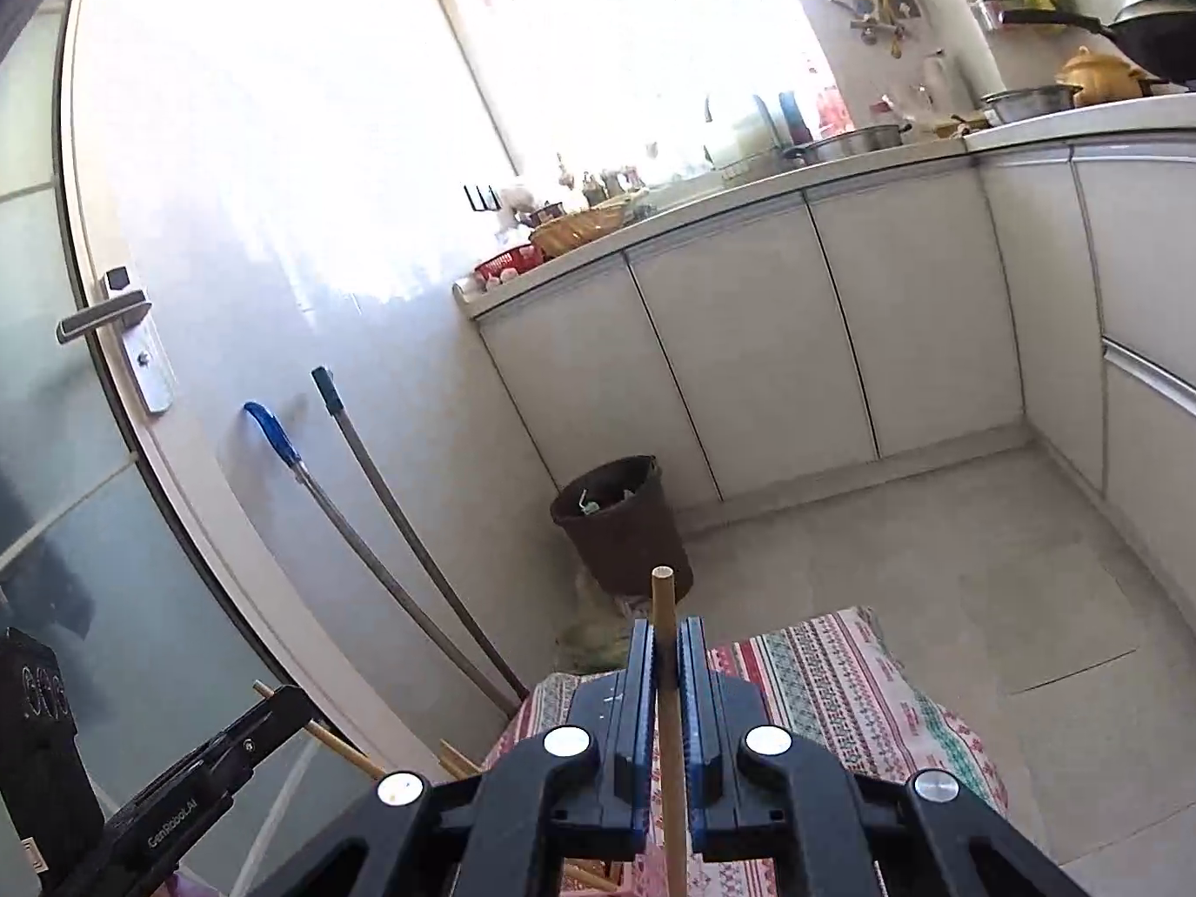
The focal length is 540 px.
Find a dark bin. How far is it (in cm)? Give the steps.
Location: (631, 538)
Opposite edges: (576, 551), (674, 521)
Span in the image = sqrt((674 - 576)^2 + (551 - 521)^2) = 102 px
Actual span ≈ 21.5 cm
Distance = focal length * actual span / span in the image = 540 * 21.5 / 102 = 113.8 cm
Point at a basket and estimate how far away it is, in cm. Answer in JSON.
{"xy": [582, 227], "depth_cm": 110.2}
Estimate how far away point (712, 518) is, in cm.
134.6
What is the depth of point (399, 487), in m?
0.834
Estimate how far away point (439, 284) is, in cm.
105.6
